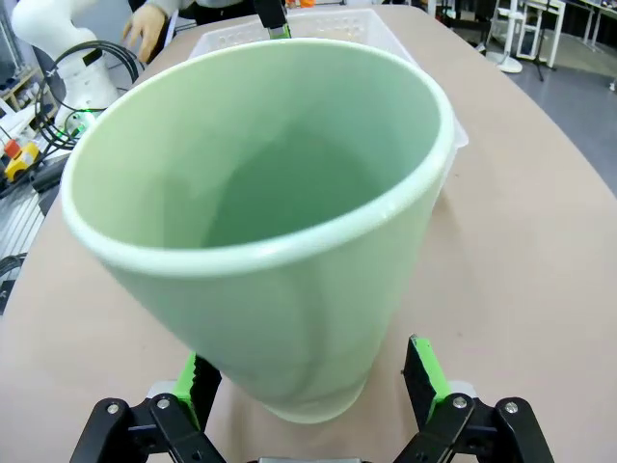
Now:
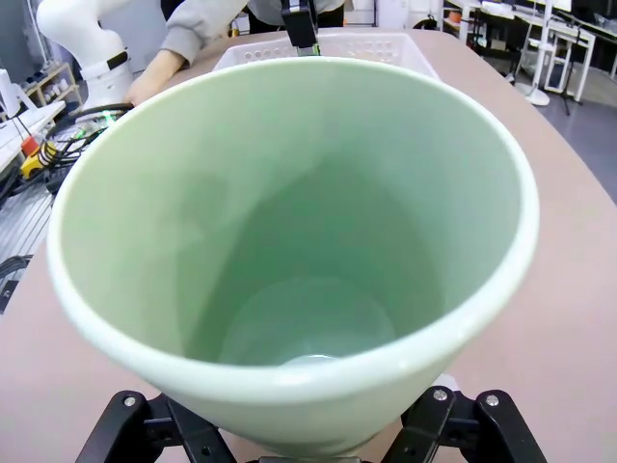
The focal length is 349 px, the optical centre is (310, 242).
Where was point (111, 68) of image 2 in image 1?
[87, 64]
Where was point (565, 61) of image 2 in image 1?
[536, 28]
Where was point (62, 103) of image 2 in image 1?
[38, 105]
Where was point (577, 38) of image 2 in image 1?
[547, 5]
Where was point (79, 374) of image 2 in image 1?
[88, 348]
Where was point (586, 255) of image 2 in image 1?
[555, 201]
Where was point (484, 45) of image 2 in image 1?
[453, 17]
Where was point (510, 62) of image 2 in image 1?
[480, 32]
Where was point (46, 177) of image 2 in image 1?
[31, 177]
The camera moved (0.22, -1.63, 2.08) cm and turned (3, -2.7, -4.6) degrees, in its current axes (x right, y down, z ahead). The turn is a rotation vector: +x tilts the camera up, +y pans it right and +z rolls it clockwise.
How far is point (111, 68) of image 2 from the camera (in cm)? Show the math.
Same point in image 1: (87, 64)
Lens distortion: too large to triangulate
Depth ≈ 58.3 cm
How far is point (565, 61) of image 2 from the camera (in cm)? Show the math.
Same point in image 1: (536, 28)
Lens distortion: too large to triangulate
Depth ≈ 217.3 cm
